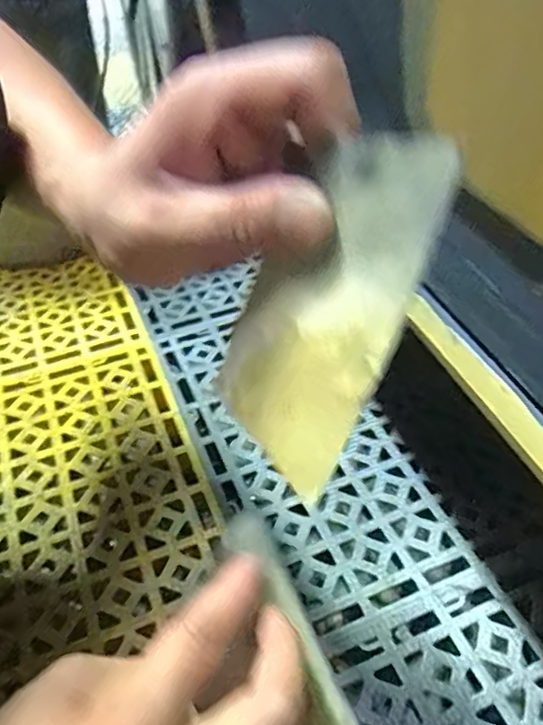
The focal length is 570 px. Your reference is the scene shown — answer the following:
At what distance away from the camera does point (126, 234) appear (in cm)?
21.0

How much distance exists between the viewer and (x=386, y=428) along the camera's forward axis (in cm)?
57.3

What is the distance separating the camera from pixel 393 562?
0.473 m

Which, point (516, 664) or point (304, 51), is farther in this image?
point (516, 664)

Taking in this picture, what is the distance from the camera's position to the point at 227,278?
0.761 m

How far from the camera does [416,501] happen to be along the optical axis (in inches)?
20.23

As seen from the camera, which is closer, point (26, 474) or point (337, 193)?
point (337, 193)

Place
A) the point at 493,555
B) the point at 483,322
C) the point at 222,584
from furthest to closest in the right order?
the point at 493,555 → the point at 483,322 → the point at 222,584

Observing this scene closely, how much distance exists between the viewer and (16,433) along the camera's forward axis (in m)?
0.584

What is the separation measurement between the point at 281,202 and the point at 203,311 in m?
0.542

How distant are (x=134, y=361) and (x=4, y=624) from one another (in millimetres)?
300

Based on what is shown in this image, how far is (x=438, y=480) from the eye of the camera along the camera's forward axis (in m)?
0.528

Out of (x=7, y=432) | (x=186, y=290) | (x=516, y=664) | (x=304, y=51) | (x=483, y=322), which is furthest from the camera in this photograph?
(x=186, y=290)

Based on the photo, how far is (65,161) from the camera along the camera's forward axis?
0.275 metres

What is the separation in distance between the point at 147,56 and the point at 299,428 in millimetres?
937

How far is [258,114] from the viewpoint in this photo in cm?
18.9

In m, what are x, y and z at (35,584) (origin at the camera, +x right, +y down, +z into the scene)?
(-0.194, 0.182, 0.470)

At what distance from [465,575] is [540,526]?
0.282 feet

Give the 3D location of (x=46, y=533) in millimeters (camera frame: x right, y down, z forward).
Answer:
(-198, 150, 504)

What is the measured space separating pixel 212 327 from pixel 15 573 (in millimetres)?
344

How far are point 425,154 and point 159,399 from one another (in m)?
0.499

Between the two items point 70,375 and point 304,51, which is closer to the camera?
point 304,51

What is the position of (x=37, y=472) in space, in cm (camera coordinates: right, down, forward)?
(-22.4, 10.5, 54.8)
